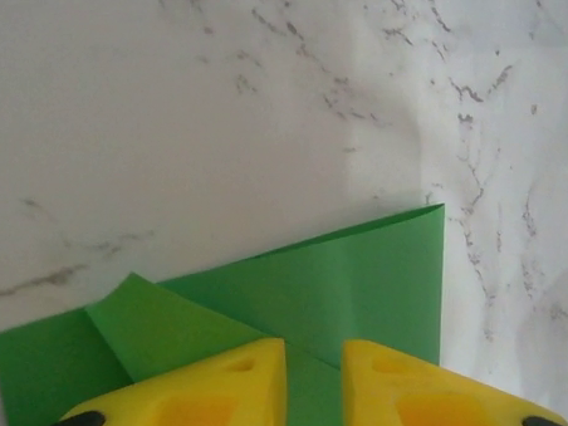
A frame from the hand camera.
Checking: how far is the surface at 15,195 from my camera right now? approximately 6.4 cm
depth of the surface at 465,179 approximately 13.0 cm
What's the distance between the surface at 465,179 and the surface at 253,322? approximately 7.3 cm
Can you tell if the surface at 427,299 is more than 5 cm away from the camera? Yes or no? yes
